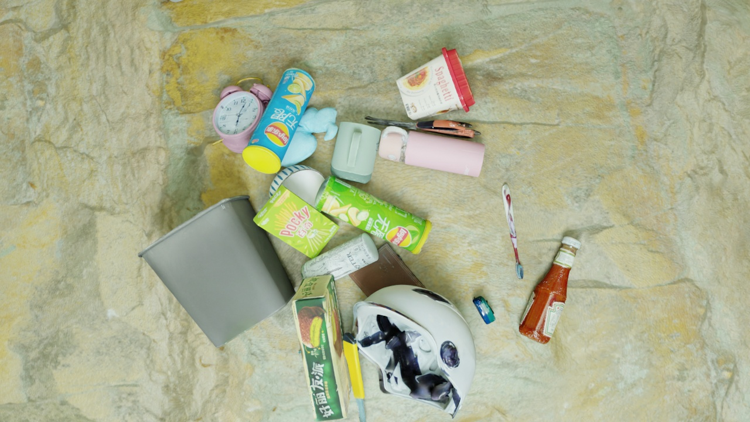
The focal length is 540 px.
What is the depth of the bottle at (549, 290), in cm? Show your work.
Edge pixels: (573, 237), (530, 339)
Real size across the view ≈ 20.8 cm
Size in pixels = √((573 - 530)² + (339 - 237)²) = 111 px
Depth = focal length × real size / size in pixels = 540 × 20.8 / 111 = 101.2 cm
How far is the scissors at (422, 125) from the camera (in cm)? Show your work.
Edge pixels: (366, 116), (480, 132)
Real size across the view ≈ 22.0 cm
Size in pixels = √((480 - 366)² + (132 - 116)²) = 115 px
Depth = focal length × real size / size in pixels = 540 × 22.0 / 115 = 103.3 cm
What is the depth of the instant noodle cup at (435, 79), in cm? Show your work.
Edge pixels: (401, 99), (465, 76)
Real size across the view ≈ 12.9 cm
Size in pixels = √((465 - 401)² + (99 - 76)²) = 68 px
Depth = focal length × real size / size in pixels = 540 × 12.9 / 68 = 102.4 cm
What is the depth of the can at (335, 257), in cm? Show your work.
Edge pixels: (302, 278), (374, 243)
Real size across the view ≈ 15.3 cm
Size in pixels = √((374 - 302)² + (278 - 243)²) = 80 px
Depth = focal length × real size / size in pixels = 540 × 15.3 / 80 = 103.3 cm
